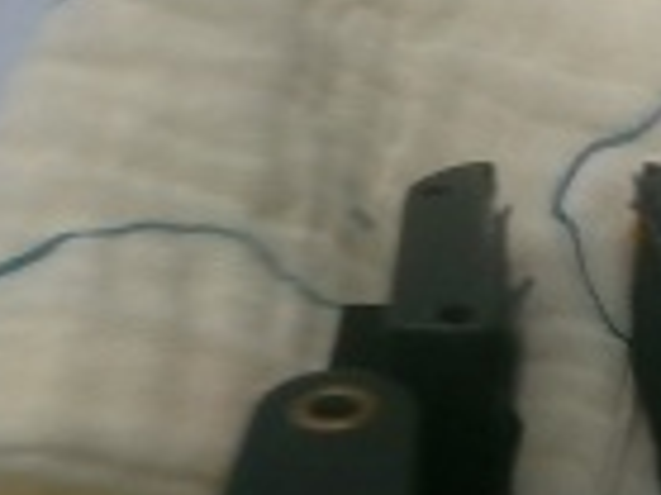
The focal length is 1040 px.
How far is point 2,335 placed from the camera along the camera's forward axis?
100 mm

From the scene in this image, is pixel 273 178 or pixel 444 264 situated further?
pixel 273 178

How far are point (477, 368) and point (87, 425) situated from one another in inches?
1.44

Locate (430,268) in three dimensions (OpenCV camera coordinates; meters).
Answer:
(0.009, 0.002, 0.089)

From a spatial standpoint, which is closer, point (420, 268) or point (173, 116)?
point (420, 268)

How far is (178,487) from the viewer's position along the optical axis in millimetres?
97

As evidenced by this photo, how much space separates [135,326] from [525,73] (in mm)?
54

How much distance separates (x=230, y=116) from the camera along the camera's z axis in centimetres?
11.3

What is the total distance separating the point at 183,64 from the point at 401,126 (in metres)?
0.03

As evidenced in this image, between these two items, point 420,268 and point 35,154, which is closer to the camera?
point 420,268

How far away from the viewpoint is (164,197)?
108mm

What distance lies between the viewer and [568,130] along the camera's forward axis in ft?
0.39

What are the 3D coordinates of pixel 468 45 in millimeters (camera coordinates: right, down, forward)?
(17, -24, 125)

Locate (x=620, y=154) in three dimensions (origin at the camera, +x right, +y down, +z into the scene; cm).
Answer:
(3.4, -1.1, 11.7)

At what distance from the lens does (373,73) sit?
12.4cm

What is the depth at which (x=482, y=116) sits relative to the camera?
121mm

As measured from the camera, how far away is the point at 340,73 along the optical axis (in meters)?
0.12

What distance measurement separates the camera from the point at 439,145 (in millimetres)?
121

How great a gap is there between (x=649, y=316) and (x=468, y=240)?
0.02 m

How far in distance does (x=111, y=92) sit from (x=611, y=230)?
0.184 ft

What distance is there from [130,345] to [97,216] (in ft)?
0.05
